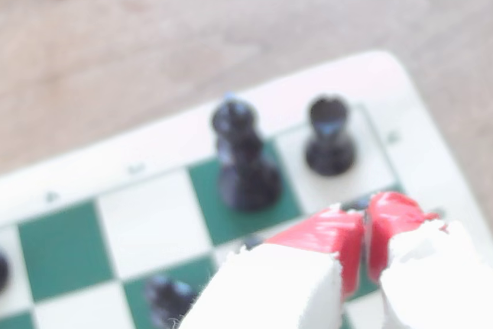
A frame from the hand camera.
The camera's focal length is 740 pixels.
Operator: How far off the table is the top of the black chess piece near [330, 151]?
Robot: approximately 31 millimeters
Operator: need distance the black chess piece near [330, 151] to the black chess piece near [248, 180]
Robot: approximately 33 millimeters
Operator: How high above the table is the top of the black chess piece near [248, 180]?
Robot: approximately 55 millimeters
